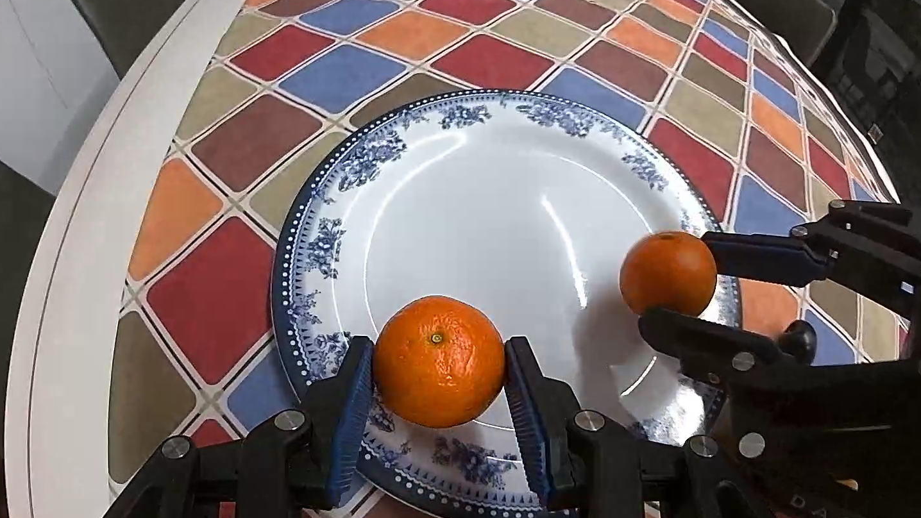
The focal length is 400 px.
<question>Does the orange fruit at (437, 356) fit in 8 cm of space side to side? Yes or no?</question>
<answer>yes</answer>
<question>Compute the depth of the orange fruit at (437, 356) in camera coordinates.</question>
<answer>approx. 9.8 cm</answer>
